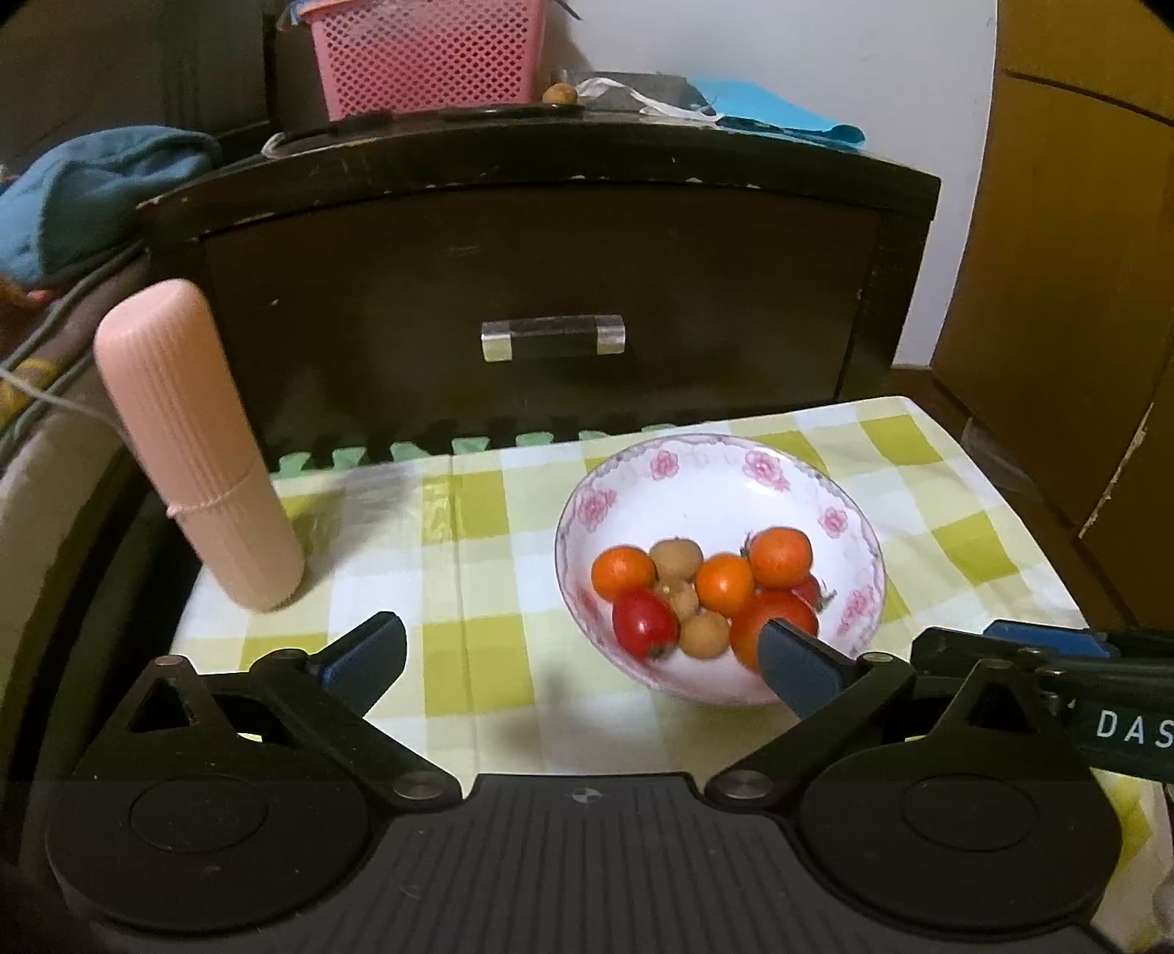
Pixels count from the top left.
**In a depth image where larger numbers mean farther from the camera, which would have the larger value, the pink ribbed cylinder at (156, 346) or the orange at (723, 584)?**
the orange

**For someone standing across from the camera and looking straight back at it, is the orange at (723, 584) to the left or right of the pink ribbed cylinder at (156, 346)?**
left

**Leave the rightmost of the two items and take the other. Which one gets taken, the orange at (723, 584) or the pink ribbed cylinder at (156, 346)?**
the pink ribbed cylinder

